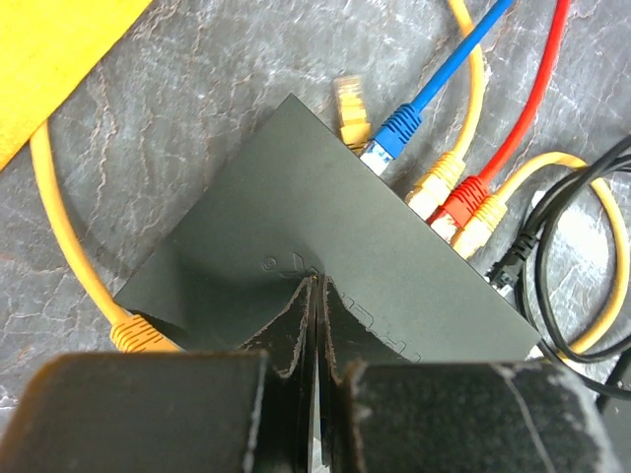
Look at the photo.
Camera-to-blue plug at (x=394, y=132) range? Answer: 163 mm.
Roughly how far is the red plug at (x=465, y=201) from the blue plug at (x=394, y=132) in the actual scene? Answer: 46 mm.
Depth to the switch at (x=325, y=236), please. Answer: 153 mm.
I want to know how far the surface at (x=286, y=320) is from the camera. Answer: 100 mm.
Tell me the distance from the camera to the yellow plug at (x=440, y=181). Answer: 169 mm.
